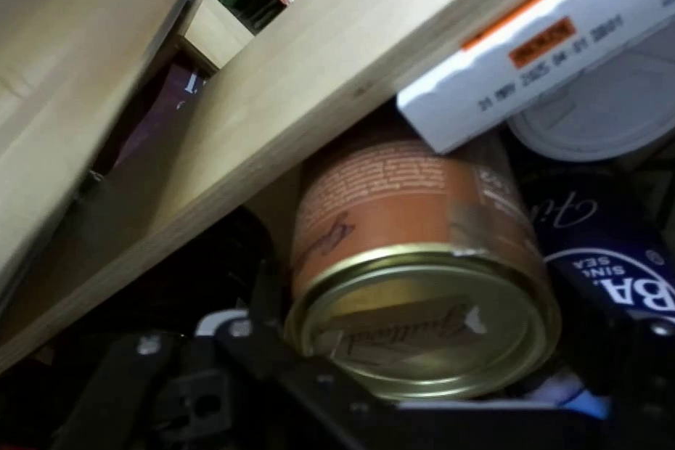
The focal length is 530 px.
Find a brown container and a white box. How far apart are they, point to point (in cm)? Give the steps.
Brown container: at (379, 201), depth ≈ 14.2 cm
White box: at (561, 48), depth ≈ 12.6 cm
Gap in the image plane ≈ 5.4 cm
Depth gap = 14.2 − 12.6 = 1.6 cm
Total distance = √(gap in the image plane² + depth gap²) = √(5.4² + 1.6²) = 5.6 cm
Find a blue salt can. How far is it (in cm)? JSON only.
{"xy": [619, 244], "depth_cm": 18.3}
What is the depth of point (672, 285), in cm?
17.4
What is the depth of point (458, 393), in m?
0.167
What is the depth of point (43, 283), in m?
0.261
